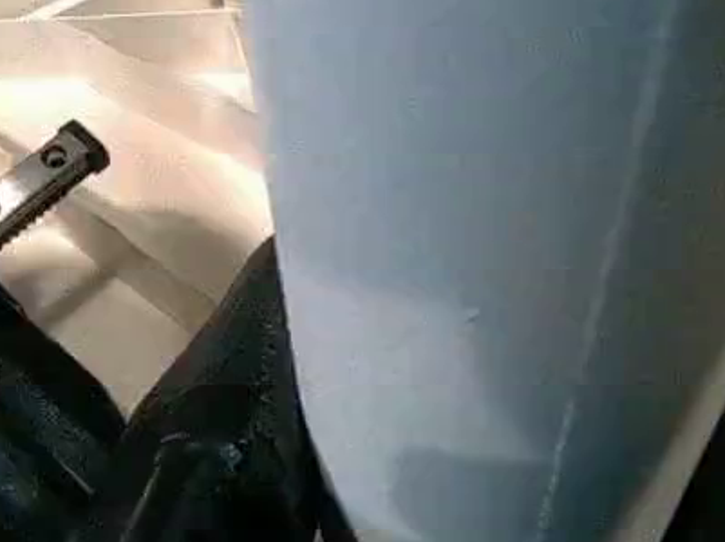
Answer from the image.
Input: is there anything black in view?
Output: Yes, there are black parts along the bottom of the frame.
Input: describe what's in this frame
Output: A smooth blue-grey surface with a pale line down it fills much of the view, with black parts at the lower left, a dark-tipped bar with a round hole at the left edge, and a brightly lit cream background.
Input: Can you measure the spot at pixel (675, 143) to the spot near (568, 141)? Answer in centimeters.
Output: roughly 0.7 cm
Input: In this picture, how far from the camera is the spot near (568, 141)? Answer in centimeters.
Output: roughly 4.4 cm
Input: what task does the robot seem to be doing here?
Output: Unclear, possibly handling something up close
